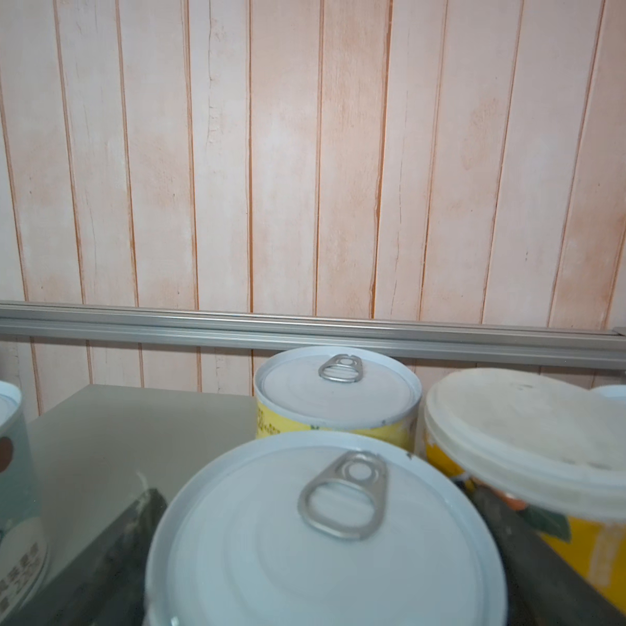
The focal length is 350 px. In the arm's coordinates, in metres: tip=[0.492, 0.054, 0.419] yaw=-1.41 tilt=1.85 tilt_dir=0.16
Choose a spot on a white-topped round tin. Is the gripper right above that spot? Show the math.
White-topped round tin: at (252, 569)
Where the gripper would land: (312, 506)
Error right in the image ≈ -0.012 m
Error up in the image ≈ -0.024 m
Image right, in the arm's axes = (cos(yaw), sin(yaw)) = (cos(-1.41), sin(-1.41)) = (0.160, -0.987)
Image up, in the arm's axes = (-sin(yaw), cos(yaw)) = (0.987, 0.160)
Move = error right × image right + error up × image up = -0.012 × (0.160, -0.987) + (-0.024) × (0.987, 0.160) = (-0.026, 0.008) m
Target = tip + move = (0.492, 0.054) + (-0.026, 0.008) = (0.466, 0.062) m
Length of the move = √((-0.026)² + 0.008²) = 0.027 m
Lined up (within 0.02 m)? 0.027 ≥ 0.02, so no
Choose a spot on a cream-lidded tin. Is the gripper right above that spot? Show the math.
Cream-lidded tin: at (544, 434)
Where the gripper would land: (312, 506)
Error right in the image ≈ 0.066 m
Error up in the image ≈ 0.007 m
Image right, in the arm's axes = (cos(yaw), sin(yaw)) = (cos(-1.41), sin(-1.41)) = (0.160, -0.987)
Image up, in the arm's axes = (-sin(yaw), cos(yaw)) = (0.987, 0.160)
Move = error right × image right + error up × image up = 0.066 × (0.160, -0.987) + 0.007 × (0.987, 0.160) = (0.017, -0.064) m
Target = tip + move = (0.492, 0.054) + (0.017, -0.064) = (0.509, -0.010) m
Length of the move = √(0.017² + (-0.064)²) = 0.066 m
Lined up (within 0.02 m)? 0.066 ≥ 0.02, so no
